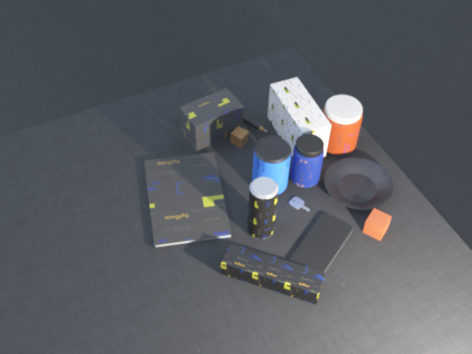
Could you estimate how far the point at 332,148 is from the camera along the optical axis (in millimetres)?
1407

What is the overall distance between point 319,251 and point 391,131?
1.267m

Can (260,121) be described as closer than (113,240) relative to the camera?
No

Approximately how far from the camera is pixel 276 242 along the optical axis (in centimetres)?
126.9

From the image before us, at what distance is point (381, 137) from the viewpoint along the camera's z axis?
93.74 inches

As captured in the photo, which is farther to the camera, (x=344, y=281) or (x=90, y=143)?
(x=90, y=143)

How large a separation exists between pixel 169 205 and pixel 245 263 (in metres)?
0.218

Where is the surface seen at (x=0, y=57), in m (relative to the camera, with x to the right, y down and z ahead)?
(-0.956, -0.486, 2.633)

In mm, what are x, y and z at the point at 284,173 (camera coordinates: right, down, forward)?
(97, -7, 1299)

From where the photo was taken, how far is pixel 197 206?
131.1 cm

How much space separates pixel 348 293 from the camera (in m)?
1.197

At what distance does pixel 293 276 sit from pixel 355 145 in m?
0.393

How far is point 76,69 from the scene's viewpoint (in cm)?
259.2

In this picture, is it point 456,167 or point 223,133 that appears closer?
point 223,133

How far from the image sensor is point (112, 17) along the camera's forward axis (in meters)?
2.823

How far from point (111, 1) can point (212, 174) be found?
1.794 metres

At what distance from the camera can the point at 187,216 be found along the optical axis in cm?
129.4
